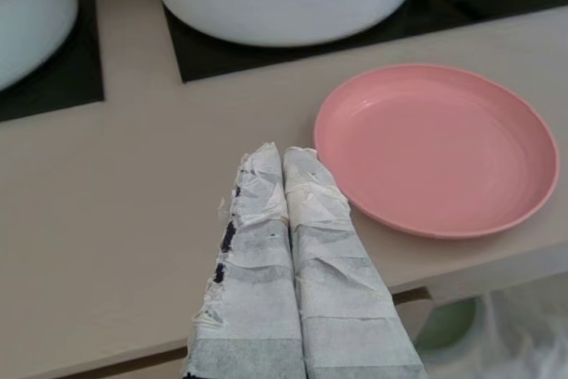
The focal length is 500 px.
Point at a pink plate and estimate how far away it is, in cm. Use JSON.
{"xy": [437, 148], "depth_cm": 44.0}
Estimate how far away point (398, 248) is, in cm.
38.6
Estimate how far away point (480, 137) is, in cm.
44.3
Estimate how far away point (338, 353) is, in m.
0.078
